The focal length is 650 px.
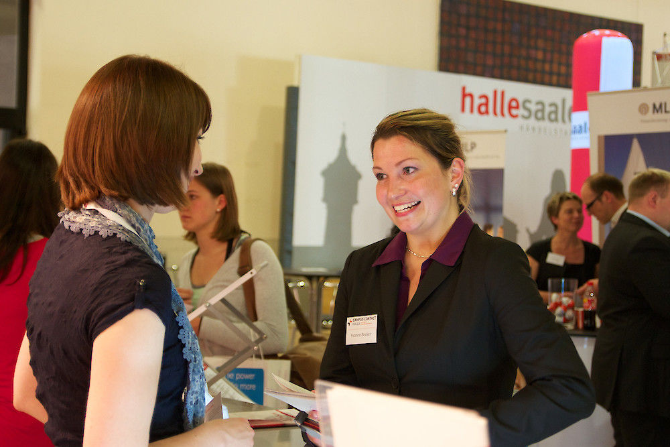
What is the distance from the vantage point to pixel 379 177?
178 cm

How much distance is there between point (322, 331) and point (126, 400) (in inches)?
206

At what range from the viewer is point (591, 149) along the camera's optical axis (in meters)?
4.88

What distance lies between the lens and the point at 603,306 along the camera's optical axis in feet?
11.5

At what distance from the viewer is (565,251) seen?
505cm

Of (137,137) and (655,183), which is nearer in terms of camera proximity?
(137,137)

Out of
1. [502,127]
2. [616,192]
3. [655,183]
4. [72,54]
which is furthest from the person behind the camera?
[502,127]

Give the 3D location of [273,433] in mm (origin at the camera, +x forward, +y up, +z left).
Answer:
(1851, -602, 177)

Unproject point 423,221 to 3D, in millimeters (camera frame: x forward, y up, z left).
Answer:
(1687, 5, -232)

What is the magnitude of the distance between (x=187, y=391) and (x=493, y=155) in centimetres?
561

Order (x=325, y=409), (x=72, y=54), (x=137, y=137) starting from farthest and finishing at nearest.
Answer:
(x=72, y=54) > (x=137, y=137) > (x=325, y=409)

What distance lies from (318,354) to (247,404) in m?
0.66

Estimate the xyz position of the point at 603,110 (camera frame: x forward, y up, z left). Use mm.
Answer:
(4785, 833, -1987)

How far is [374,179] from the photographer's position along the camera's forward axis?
258 inches

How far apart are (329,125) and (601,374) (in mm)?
3746

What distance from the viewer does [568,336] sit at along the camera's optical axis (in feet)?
4.72

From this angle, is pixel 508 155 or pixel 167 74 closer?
pixel 167 74

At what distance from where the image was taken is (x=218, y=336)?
2717 mm

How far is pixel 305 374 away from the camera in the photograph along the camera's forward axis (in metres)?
2.68

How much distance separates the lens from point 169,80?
1143 millimetres

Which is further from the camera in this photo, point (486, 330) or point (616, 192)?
point (616, 192)

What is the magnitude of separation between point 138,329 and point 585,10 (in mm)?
8461

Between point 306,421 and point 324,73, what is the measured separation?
5294mm
